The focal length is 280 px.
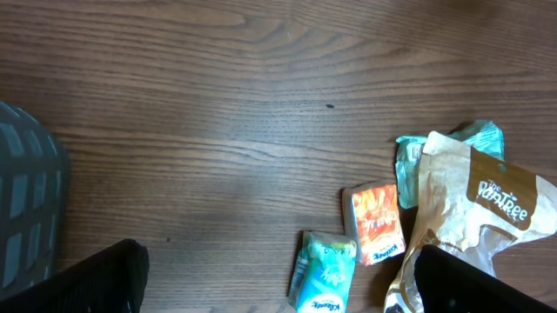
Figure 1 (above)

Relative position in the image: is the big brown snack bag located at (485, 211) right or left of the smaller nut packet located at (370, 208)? right
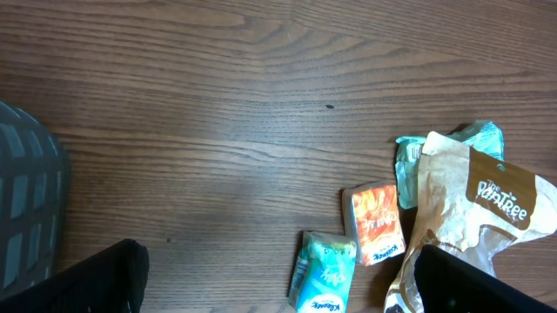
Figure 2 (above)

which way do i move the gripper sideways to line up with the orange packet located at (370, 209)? right
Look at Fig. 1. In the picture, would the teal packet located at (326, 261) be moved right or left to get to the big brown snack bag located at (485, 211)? right
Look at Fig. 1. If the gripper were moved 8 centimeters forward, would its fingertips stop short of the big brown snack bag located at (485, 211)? yes
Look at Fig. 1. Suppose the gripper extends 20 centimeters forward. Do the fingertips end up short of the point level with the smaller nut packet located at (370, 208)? no
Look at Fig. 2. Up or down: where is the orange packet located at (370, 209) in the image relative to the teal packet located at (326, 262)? up
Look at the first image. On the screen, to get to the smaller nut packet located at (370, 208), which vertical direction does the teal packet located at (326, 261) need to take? up
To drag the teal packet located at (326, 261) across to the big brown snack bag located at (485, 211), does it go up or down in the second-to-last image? up
